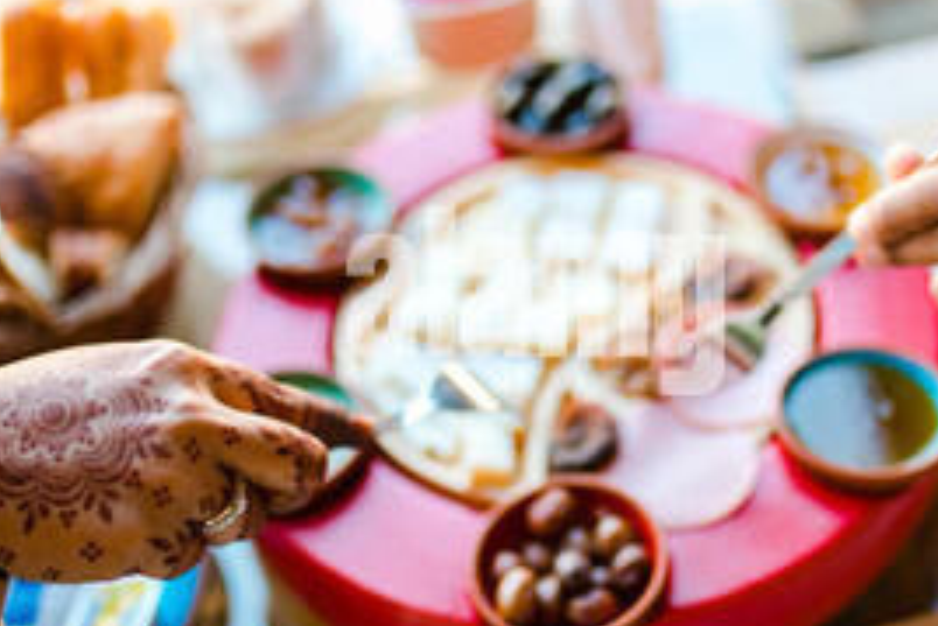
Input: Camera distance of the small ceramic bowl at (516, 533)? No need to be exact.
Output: Approximately 73 cm.
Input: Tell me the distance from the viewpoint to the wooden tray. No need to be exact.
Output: Approximately 73 cm.
